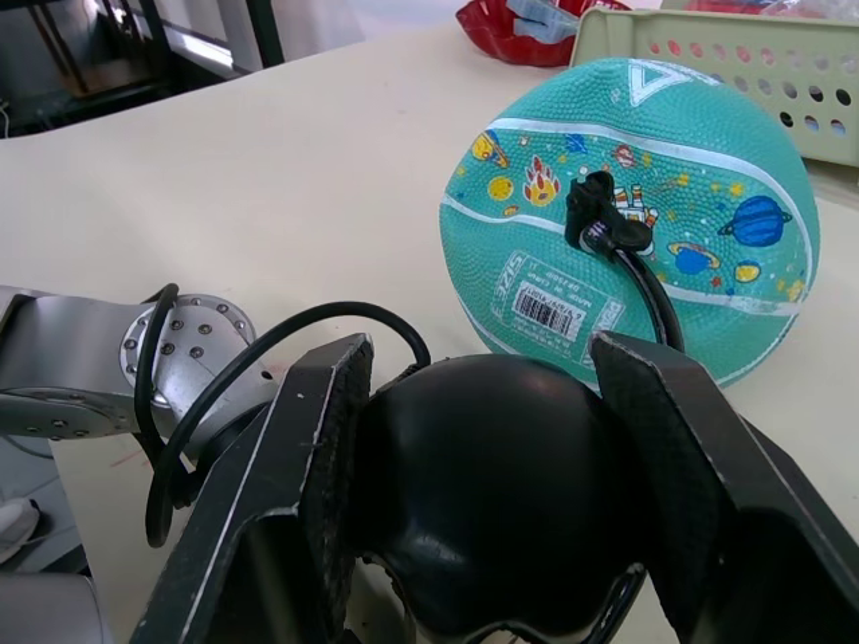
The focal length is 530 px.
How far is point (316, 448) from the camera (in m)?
0.063
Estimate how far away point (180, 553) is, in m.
0.055
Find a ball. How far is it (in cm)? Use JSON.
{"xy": [705, 168], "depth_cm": 20.3}
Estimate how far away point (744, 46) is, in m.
0.425
